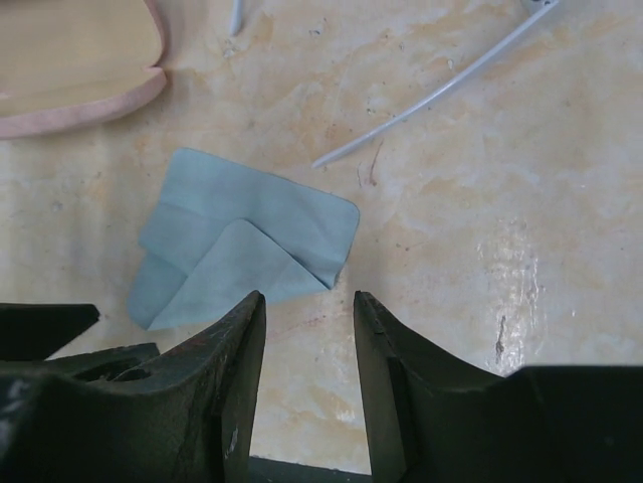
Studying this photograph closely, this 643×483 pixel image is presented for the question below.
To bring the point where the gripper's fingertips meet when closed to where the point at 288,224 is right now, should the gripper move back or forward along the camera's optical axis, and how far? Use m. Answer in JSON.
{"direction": "forward", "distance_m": 0.098}

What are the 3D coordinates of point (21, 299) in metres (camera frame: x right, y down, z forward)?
(-0.231, 0.042, 0.299)

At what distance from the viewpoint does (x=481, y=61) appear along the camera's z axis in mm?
216

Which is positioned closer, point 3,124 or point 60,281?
point 3,124

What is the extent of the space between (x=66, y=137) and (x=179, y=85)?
0.322 feet

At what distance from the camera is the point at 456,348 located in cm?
22.6

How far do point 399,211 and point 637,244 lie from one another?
0.124 metres

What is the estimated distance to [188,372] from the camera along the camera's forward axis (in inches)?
2.93

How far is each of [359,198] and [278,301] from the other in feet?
0.268

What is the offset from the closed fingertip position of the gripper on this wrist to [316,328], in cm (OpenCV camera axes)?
(0.1, 3.2, 9.6)

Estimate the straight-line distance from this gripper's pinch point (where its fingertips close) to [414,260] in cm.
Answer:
10.0

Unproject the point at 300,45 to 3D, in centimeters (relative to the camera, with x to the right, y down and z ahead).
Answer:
(-1.3, -12.3, 24.3)

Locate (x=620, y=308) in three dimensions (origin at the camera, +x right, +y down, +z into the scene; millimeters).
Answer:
(158, 34, 206)

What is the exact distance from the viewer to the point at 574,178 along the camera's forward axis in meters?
0.210

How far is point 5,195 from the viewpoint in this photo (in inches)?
11.82

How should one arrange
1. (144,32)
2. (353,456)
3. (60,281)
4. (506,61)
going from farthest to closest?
(60,281), (144,32), (353,456), (506,61)

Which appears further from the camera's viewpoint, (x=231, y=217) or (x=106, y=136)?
(x=106, y=136)

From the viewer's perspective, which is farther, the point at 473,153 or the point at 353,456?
the point at 353,456

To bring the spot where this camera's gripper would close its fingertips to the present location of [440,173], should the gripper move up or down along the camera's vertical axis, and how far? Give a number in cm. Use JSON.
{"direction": "up", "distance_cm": 6.1}

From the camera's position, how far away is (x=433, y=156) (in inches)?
8.91

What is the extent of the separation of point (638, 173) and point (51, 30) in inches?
14.19

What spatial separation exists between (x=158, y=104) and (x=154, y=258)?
0.105 m

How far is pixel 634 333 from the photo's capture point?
0.204 metres

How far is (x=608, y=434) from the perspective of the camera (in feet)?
0.103

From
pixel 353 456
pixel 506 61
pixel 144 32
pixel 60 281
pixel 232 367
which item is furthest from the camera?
pixel 60 281

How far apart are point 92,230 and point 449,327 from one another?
0.827 feet

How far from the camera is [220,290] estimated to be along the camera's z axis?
25.9cm
